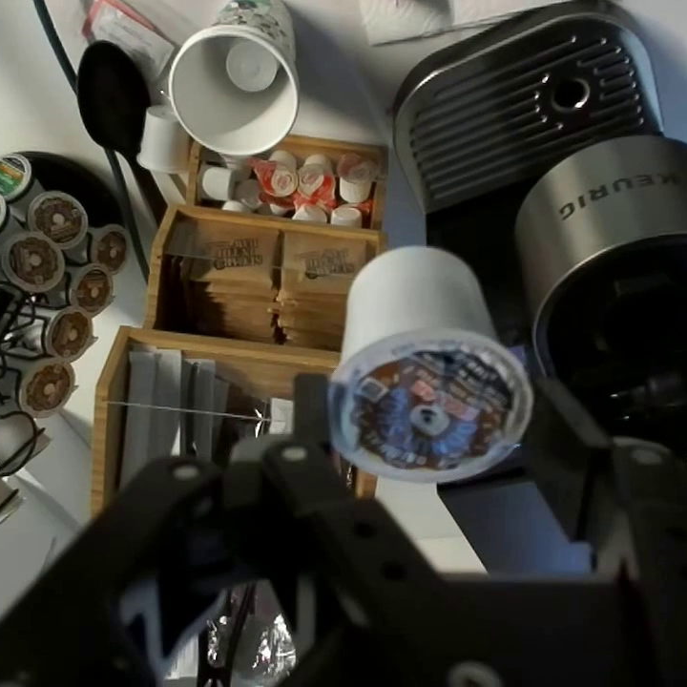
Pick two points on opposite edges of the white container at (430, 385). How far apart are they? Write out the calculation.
Actual span ≈ 4.4 cm
Opposite edges: (341, 351), (528, 382)
Span in the image = √((528 - 341)² + (382 - 351)²) = 190 px
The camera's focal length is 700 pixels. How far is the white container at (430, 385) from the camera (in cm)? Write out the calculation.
Depth = focal length · actual span / span in the image = 700 · 4.4 / 190 = 16.2 cm
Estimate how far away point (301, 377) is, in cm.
16.1
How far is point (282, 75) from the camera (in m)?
0.523
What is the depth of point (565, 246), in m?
0.357
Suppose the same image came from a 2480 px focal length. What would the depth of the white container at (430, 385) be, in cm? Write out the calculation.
Depth = focal length · actual span / span in the image = 2480 · 4.4 / 190 = 57.4 cm
